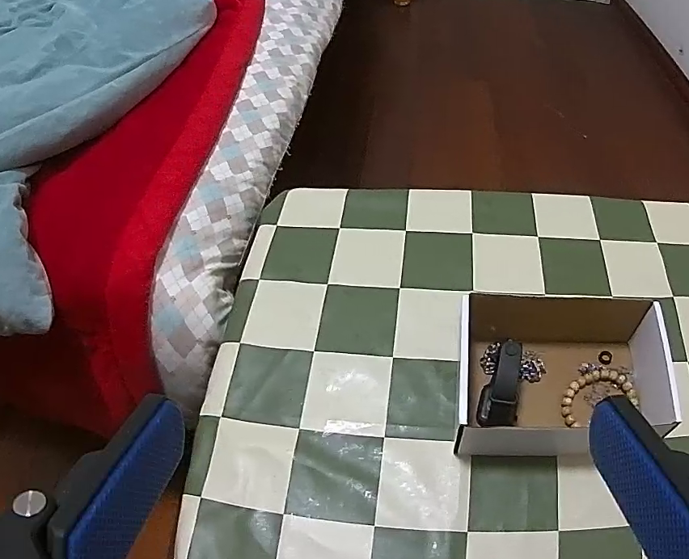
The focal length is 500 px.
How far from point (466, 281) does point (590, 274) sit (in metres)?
0.141

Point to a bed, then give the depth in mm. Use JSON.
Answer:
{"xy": [73, 191], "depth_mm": 583}

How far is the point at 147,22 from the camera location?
0.725 meters

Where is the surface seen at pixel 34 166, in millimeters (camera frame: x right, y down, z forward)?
(-443, -153, 592)

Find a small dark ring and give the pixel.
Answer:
[604, 355]

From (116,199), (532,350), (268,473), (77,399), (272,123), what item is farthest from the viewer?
(272,123)

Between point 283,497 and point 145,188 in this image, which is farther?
point 145,188

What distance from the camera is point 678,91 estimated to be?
55.90 inches

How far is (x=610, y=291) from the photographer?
0.475 m

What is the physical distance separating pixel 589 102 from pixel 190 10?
1.261m

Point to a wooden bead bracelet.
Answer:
(581, 392)

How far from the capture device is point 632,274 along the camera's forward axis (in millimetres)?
484

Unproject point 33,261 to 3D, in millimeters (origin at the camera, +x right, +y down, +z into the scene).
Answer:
(-360, -16, 492)

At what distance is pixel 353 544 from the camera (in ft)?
1.189

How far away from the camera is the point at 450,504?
373 mm

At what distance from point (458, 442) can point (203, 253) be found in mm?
354

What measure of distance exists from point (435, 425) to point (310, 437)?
0.111 meters

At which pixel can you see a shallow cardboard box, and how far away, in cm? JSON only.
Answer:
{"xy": [647, 353], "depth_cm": 38.8}

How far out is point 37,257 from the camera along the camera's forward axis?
1.666 feet

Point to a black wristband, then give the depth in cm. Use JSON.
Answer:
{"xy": [502, 384], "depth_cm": 38.2}

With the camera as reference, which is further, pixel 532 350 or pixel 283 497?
pixel 532 350

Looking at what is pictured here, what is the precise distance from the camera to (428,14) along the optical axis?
1.902 metres
